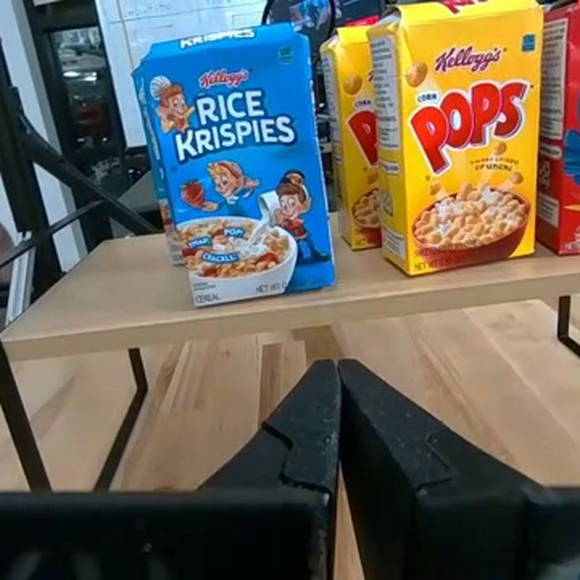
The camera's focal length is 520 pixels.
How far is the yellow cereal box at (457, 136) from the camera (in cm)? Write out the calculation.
Actual span: about 8.0 cm
Edge pixels: (378, 141), (537, 132)
Span in pixels = sqrt((537 - 378)^2 + (141 - 132)^2) = 159 px
Distance = focal length * actual span / span in pixels = 520 * 8.0 / 159 = 26.2 cm
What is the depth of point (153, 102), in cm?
23.5
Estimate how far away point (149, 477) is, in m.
0.377
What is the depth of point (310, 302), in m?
0.261
